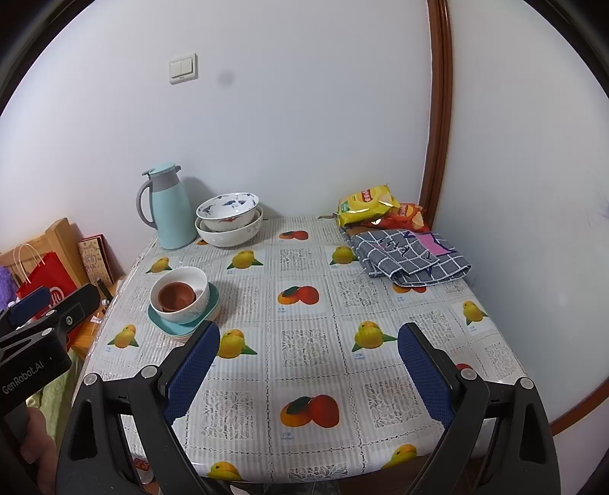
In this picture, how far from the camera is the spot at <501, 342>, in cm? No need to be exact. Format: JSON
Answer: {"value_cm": 33}
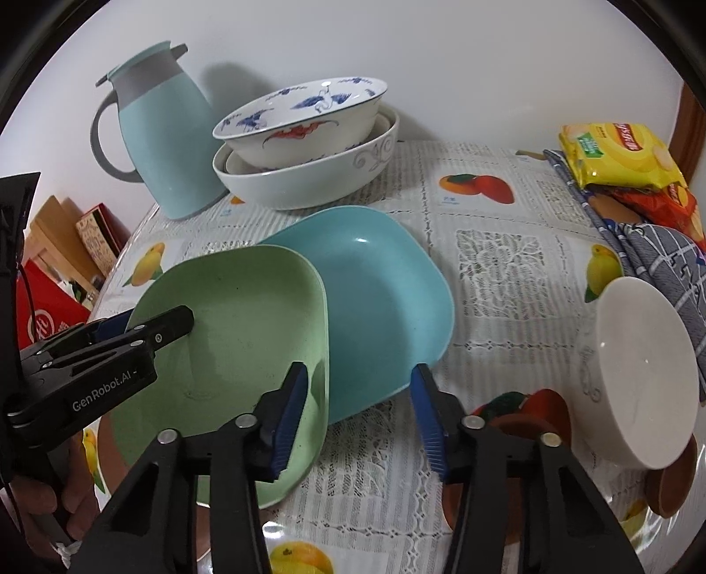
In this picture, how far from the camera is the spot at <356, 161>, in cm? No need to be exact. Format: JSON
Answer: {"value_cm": 19}
